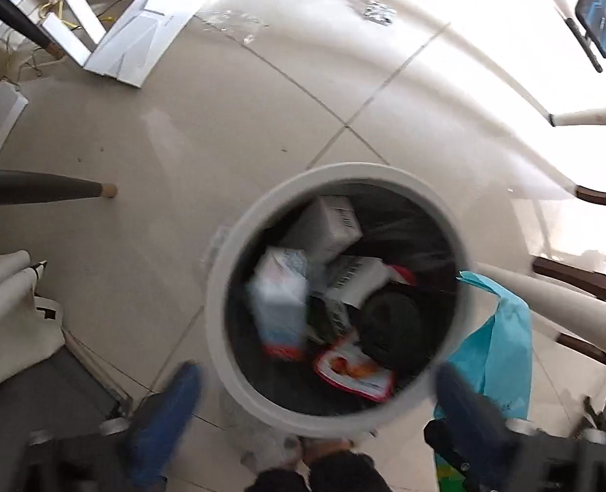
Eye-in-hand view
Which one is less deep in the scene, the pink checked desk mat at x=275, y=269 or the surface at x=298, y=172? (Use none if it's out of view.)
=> none
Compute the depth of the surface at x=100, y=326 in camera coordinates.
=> 41.7 centimeters
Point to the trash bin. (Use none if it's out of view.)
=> x=338, y=299
